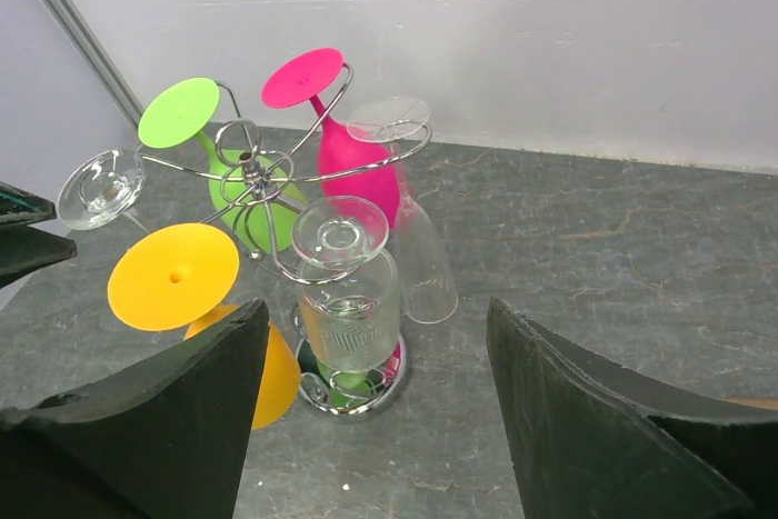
Taken left-right from the claw, the orange foot disc located at column 175, row 275 is located 120 millimeters left.
